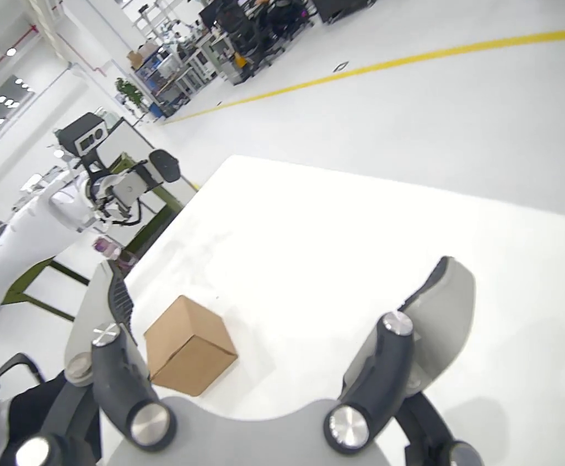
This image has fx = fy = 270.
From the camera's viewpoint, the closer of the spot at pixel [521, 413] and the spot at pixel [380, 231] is the spot at pixel [521, 413].
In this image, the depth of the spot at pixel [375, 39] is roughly 2311 millimetres.
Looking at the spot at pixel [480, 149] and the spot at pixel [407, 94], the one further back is the spot at pixel [407, 94].
